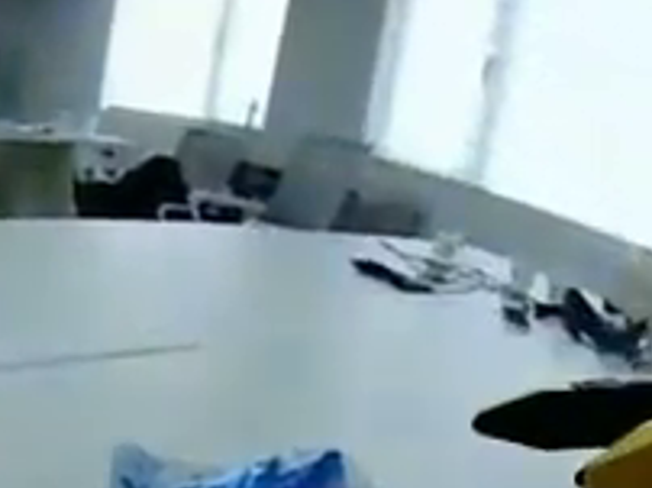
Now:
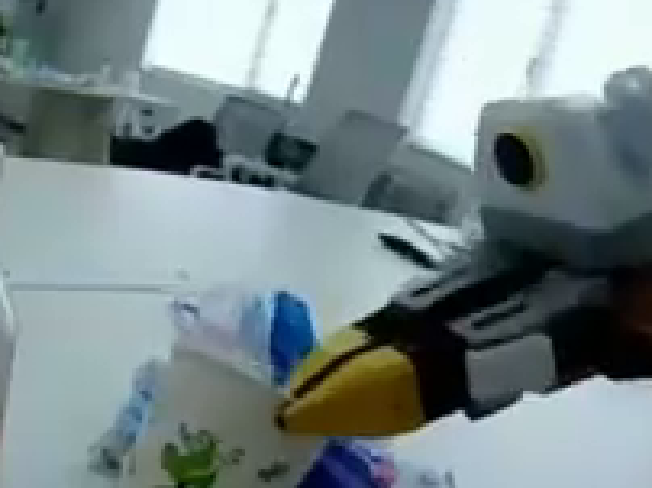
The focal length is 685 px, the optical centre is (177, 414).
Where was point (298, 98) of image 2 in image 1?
[258, 124]
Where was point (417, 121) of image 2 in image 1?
[381, 134]
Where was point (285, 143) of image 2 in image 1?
[250, 172]
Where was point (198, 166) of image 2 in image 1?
[164, 205]
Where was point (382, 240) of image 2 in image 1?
[356, 266]
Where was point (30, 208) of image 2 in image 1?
out of view
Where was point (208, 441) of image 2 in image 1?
moved
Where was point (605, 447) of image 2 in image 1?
hidden
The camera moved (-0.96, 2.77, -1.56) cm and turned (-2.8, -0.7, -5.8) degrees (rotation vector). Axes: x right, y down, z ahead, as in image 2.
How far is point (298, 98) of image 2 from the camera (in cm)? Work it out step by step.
Same point in image 1: (258, 124)
Lens distortion: too large to triangulate
Estimated depth ≈ 327.8 cm
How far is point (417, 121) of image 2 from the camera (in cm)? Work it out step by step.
Same point in image 1: (381, 134)
Lens distortion: too large to triangulate
Estimated depth ≈ 273.3 cm
